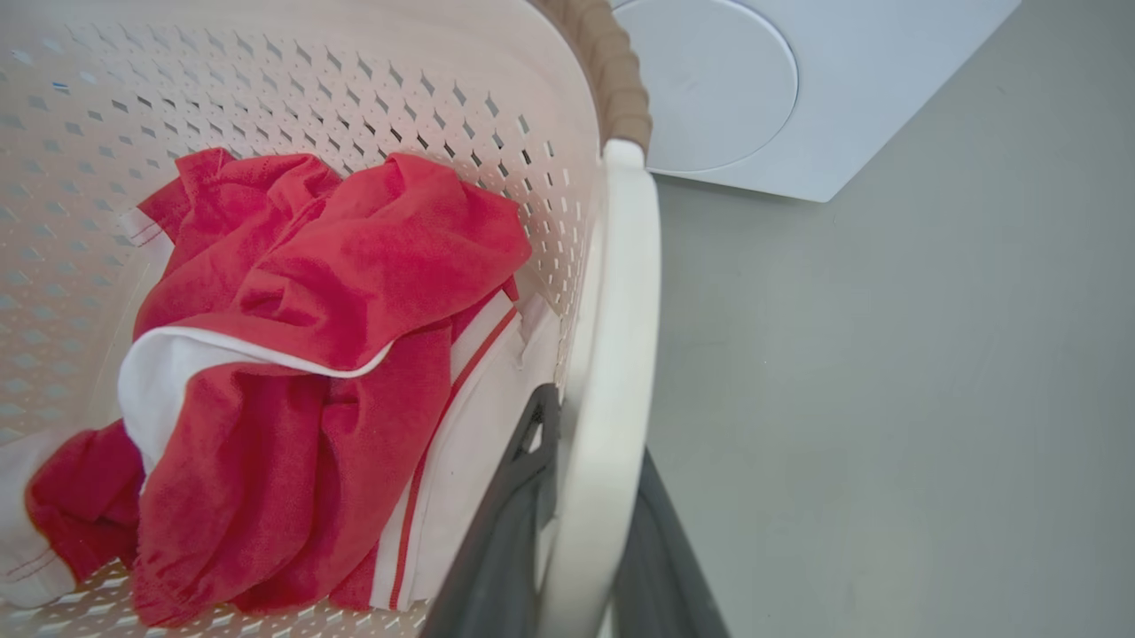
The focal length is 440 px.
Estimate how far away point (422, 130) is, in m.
0.18
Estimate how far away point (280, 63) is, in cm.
15.8
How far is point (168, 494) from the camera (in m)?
0.15
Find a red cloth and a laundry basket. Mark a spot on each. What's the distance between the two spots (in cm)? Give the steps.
Red cloth: pixel (321, 268), depth ≈ 16.7 cm
Laundry basket: pixel (486, 85), depth ≈ 15.0 cm
Gap across the image ≈ 9.0 cm
Depth gap = 16.7 − 15.0 = 1.7 cm
Total distance = √(gap across the image² + depth gap²) = √(9.0² + 1.7²) = 9.2 cm
